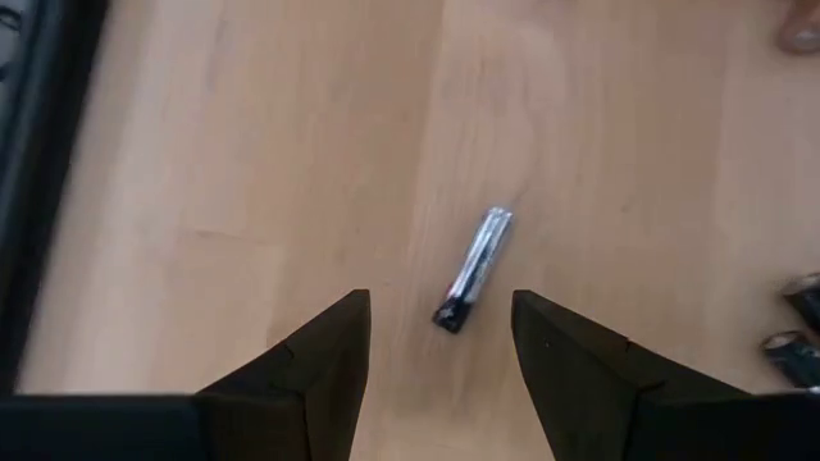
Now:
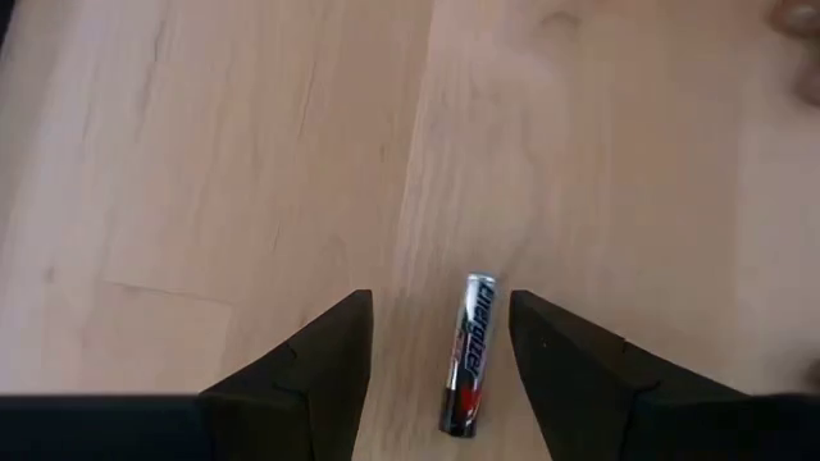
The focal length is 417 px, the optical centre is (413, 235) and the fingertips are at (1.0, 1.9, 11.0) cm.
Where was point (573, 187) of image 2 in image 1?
[570, 137]
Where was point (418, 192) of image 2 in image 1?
[435, 147]
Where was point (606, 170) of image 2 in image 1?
[600, 122]
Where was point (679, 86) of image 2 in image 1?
[668, 47]
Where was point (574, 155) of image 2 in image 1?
[572, 111]
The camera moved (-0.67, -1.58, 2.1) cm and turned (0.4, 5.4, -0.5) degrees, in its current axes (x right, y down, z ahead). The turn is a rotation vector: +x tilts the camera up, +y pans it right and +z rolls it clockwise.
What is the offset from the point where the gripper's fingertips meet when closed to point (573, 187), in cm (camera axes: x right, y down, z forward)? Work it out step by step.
In image 1: (570, 137)
Lens distortion: small
Without the rotation = (570, 137) rotated by (-0.4, -5.4, 0.5) degrees = (527, 144)
Disparity in x = 527 − 573 = -46 px
Pixels from centre = 527 − 413 = 114 px
Depth = (focal length × move right − pixels from centre × move ahead) ÷ disparity = (417 × (-0.67) − 114 × 2.1) ÷ (-46) = (-279.39 − 239.4) ÷ (-46) = -518.79 ÷ (-46) = 11.3 cm
Right of the camera = (x − centre x) × depth ÷ focal length = (573 − 413) × 11.3 ÷ 417 = 4.3 cm
Down from the camera = (y − centre y) × depth ÷ focal length = (187 − 235) × 11.3 ÷ 417 = -1.3 cm
Offset = (right, down, depth) − fingertips = (4.3, -1.3, 11.3) − (1.0, 1.9, 11.0) = (3.3, -3.2, 0.3) cm
Between the fingers? no
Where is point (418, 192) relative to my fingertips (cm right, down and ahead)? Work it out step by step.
In image 1: (435, 147)
Lens distortion: small
Without the rotation = (435, 147) rotated by (-0.4, -5.4, 0.5) degrees = (396, 150)
Disparity in y = 150 − 192 = -42 px
Pixels from centre = 150 − 235 = -85 px
Depth = (focal length × move down − pixels from centre × move ahead) ÷ disparity = (417 × (-1.58) − (-85) × 2.1) ÷ (-42) = (-658.86 − (-178.5)) ÷ (-42) = -480.36 ÷ (-42) = 11.4 cm
Right of the camera = (x − centre x) × depth ÷ focal length = (418 − 413) × 11.4 ÷ 417 = 0.1 cm
Down from the camera = (y − centre y) × depth ÷ focal length = (192 − 235) × 11.4 ÷ 417 = -1.2 cm
Offset = (right, down, depth) − fingertips = (0.1, -1.2, 11.4) − (1.0, 1.9, 11.0) = (-0.9, -3.1, 0.4) cm
Between the fingers? no
